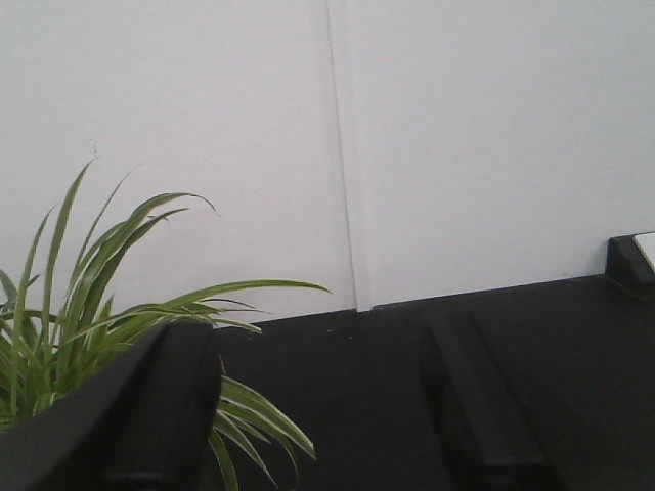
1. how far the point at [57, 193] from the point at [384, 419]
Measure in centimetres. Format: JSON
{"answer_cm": 56.4}
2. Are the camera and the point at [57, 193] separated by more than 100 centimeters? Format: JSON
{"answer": false}
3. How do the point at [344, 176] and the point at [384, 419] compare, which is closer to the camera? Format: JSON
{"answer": "point at [384, 419]"}
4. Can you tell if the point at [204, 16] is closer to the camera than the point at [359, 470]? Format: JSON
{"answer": false}
